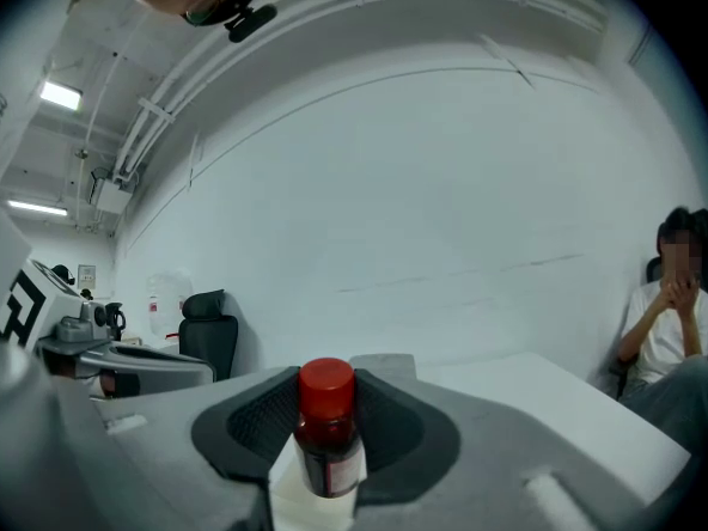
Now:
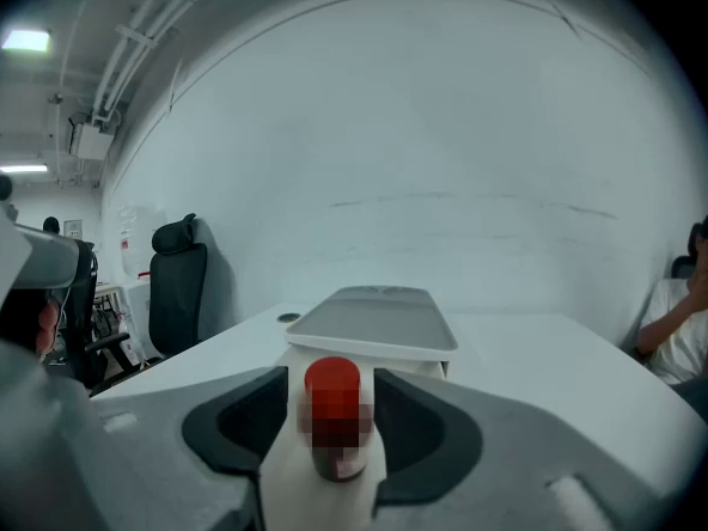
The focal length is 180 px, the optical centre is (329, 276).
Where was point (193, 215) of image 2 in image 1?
[222, 290]
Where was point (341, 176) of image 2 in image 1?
[345, 269]
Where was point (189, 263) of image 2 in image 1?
[218, 331]
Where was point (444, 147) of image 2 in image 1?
[420, 242]
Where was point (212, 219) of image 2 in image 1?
[238, 294]
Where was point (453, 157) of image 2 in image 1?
[428, 249]
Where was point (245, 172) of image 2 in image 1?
[268, 260]
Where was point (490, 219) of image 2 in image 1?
[460, 293]
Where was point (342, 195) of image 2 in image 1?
[347, 284]
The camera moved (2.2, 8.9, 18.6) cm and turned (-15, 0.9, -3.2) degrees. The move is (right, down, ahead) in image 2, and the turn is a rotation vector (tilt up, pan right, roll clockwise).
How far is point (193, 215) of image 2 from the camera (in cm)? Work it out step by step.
Same point in image 1: (222, 290)
Lens distortion: too large to triangulate
Estimated depth ≈ 68.3 cm
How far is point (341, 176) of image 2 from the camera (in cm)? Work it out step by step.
Same point in image 1: (345, 269)
Lens distortion: too large to triangulate
Estimated depth ≈ 49.1 cm
